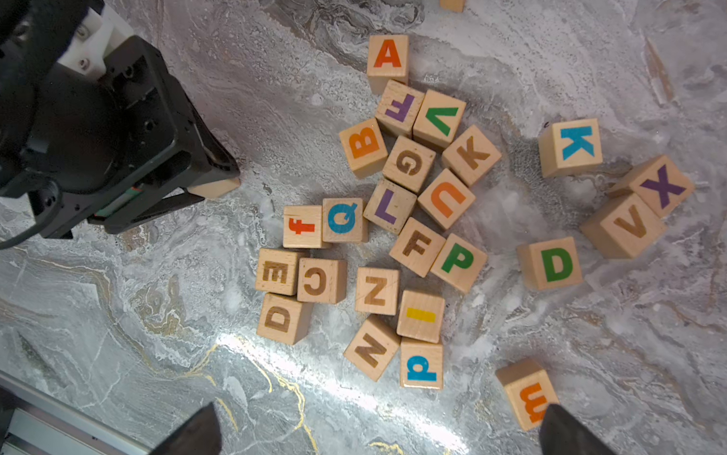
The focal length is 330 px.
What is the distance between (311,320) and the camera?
0.267 metres

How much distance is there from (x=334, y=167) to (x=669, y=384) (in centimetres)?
28.9

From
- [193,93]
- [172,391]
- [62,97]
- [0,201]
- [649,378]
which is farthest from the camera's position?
[0,201]

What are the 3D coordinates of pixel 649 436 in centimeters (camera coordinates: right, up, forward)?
(20.3, -13.8, 22.0)

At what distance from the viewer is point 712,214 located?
8.91 inches

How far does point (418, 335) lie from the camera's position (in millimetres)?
223

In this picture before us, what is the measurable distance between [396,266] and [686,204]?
215 millimetres

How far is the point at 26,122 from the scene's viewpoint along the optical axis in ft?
0.442

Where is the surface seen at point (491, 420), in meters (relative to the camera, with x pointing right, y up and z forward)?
(0.096, -0.135, 0.238)

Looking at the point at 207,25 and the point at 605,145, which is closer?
the point at 605,145

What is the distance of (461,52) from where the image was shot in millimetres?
266

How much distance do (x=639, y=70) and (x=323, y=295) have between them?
0.933 feet

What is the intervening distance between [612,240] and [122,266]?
1.284ft

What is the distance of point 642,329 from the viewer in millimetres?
227

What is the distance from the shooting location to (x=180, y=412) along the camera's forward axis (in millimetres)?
278

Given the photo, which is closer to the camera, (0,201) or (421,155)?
(421,155)

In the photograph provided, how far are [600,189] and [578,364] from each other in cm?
12.3

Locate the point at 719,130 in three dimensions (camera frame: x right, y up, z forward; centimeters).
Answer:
(26.0, 6.6, 23.0)

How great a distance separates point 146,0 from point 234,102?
0.132 m

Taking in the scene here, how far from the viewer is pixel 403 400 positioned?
0.249 m

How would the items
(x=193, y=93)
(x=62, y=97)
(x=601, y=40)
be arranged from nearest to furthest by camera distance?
(x=62, y=97) → (x=601, y=40) → (x=193, y=93)

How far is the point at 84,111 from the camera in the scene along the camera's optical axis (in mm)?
155

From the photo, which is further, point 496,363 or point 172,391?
point 172,391
